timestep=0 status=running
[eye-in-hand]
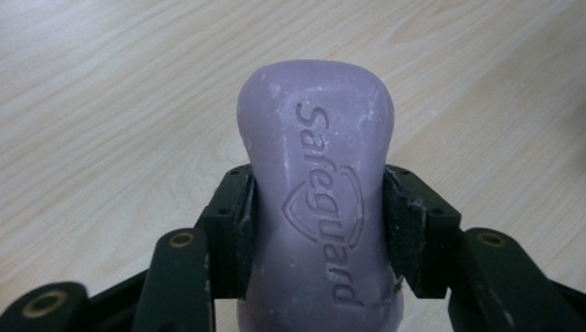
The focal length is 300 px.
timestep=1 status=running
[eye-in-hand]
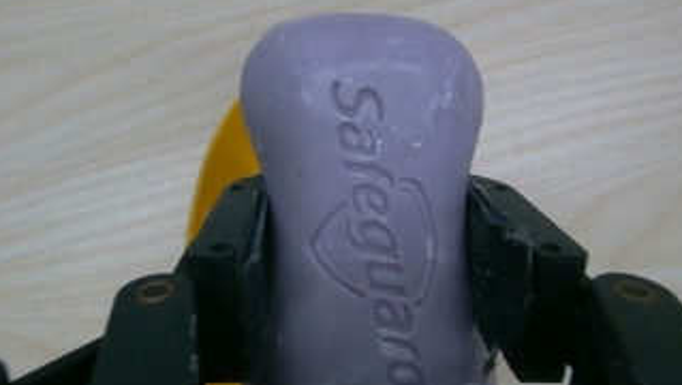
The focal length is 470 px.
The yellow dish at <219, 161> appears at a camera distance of 121 millimetres.
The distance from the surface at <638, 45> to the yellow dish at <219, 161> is 183 millimetres.
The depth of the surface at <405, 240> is 77 millimetres.
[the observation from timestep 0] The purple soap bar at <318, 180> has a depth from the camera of 78 millimetres.
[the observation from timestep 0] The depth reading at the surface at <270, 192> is 81 millimetres.
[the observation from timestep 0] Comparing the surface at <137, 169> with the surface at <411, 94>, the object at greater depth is the surface at <411, 94>.
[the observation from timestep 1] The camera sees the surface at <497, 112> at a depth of 188 millimetres.
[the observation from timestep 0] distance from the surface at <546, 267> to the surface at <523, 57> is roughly 162 millimetres
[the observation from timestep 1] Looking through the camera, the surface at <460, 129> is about 82 millimetres away.
